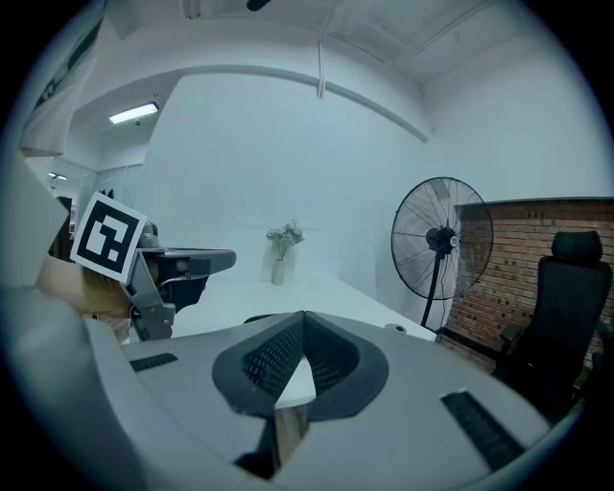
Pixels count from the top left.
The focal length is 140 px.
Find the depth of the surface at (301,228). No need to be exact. 77 cm.
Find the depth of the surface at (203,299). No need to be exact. 46 cm.
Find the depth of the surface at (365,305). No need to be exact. 51 cm.
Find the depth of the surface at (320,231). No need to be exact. 80 cm.
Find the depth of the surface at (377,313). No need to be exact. 45 cm.
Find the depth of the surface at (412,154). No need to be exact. 102 cm.
